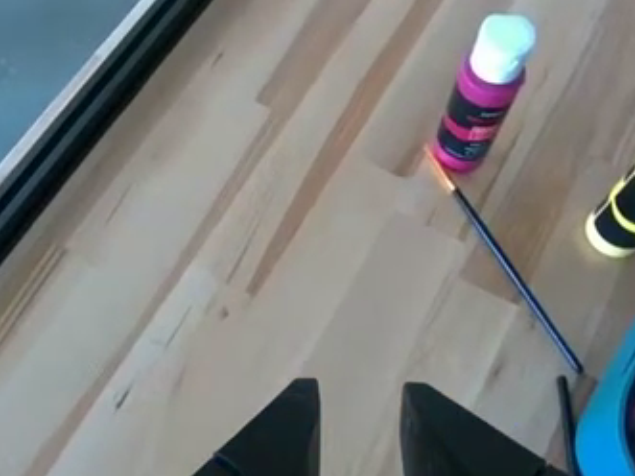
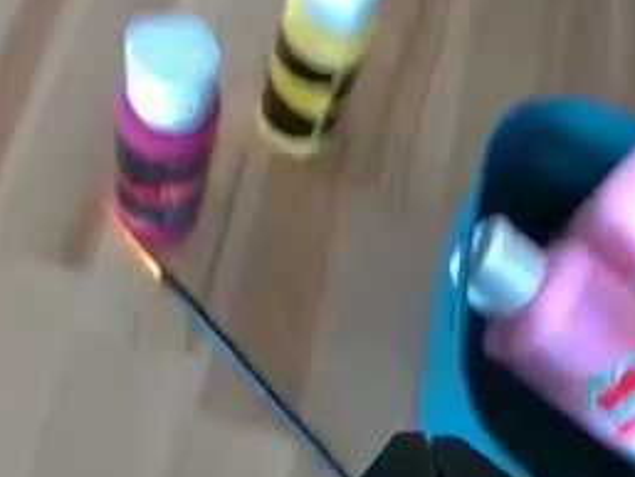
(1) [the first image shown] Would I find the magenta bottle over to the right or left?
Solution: right
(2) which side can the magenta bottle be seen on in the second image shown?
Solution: left
